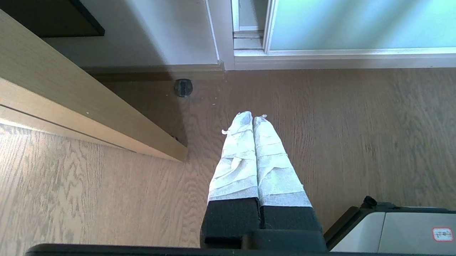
Input: Ignore everything else; how wide is the round floor stop? In inches, please.
Output: About 2.5 inches.
Input: How far from the camera would you say the round floor stop is? In inches, please.
Output: About 30.0 inches.
Input: Estimate the distance between the camera and the brown wooden door leaf. In inches, please.
Output: About 9.2 inches.
